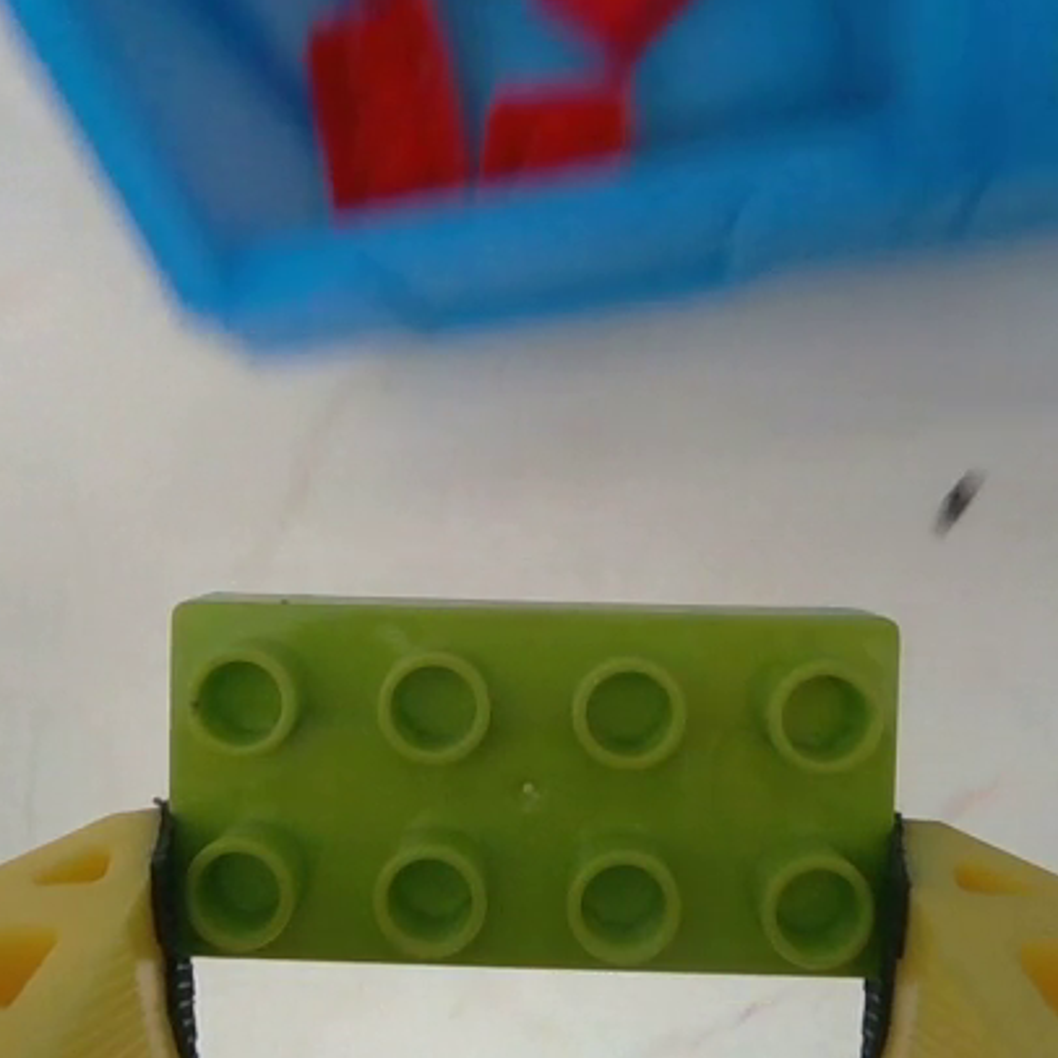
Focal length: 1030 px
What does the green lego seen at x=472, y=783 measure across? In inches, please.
The green lego seen at x=472, y=783 is roughly 1.2 inches across.

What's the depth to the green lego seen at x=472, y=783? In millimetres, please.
Seen from the camera, the green lego seen at x=472, y=783 lies at a depth of 88 millimetres.

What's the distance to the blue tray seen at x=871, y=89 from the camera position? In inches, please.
The camera sees the blue tray seen at x=871, y=89 at a depth of 7.6 inches.

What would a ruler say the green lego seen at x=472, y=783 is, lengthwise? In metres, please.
The real-world length of the green lego seen at x=472, y=783 comes to approximately 0.062 metres.

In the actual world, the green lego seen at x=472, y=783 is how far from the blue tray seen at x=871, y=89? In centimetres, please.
Taking depth into account, the green lego seen at x=472, y=783 and the blue tray seen at x=871, y=89 are 16.3 centimetres apart.

